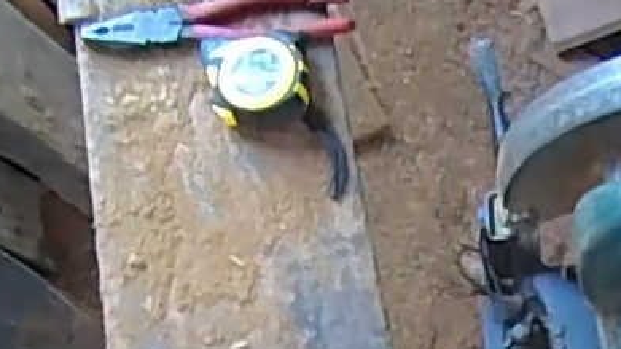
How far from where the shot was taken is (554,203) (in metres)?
0.565

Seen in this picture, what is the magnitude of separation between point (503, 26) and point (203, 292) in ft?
2.690

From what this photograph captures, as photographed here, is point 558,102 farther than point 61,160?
No

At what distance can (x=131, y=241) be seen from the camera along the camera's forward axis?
2.224 ft

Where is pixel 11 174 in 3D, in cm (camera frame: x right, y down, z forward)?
(-32.9, 0.0, 109.9)

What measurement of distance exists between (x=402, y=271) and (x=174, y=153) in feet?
1.978

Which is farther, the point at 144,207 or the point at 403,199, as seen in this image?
the point at 403,199

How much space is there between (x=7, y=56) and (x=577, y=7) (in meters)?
0.725

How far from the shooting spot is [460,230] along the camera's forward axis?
1.289 metres

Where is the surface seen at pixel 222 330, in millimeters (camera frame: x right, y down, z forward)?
(-59, 104, 653)

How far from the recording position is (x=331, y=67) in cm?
71.8

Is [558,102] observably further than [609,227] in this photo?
Yes

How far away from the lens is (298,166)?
68.9 cm

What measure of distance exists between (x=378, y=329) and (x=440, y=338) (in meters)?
0.614

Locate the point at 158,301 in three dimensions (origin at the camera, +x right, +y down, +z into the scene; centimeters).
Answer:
(-10.2, 8.6, 66.2)

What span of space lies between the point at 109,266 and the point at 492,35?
821 millimetres

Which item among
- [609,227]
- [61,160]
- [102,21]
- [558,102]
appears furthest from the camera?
[61,160]

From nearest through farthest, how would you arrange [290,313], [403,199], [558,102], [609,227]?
[609,227]
[558,102]
[290,313]
[403,199]

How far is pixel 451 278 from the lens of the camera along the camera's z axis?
1.266m

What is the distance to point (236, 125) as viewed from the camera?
68.4 cm

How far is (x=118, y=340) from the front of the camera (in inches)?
25.71

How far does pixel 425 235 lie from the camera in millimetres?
1275

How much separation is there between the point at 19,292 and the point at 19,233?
133 millimetres
